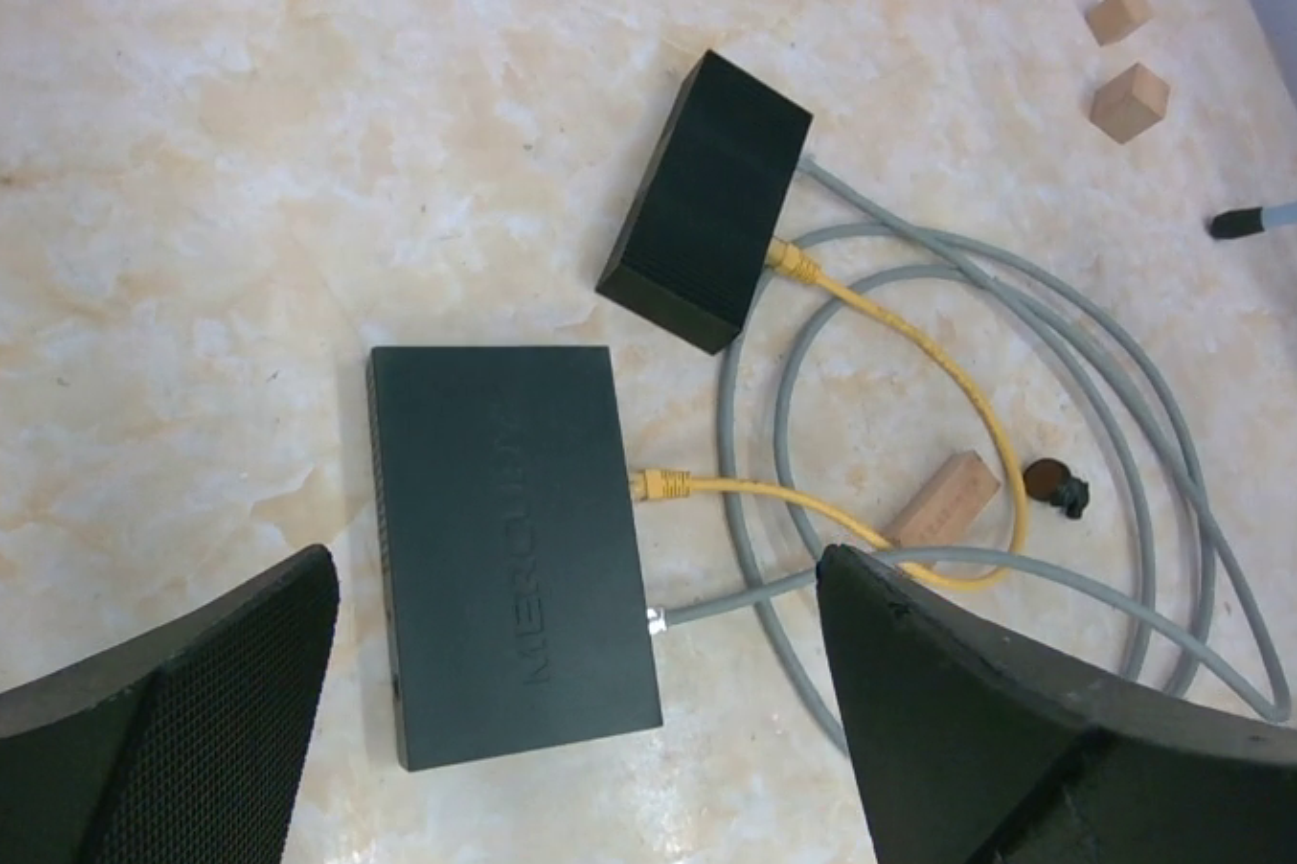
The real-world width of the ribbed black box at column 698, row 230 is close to 0.067 m.
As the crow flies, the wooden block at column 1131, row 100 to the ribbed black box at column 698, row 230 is 0.356 m.
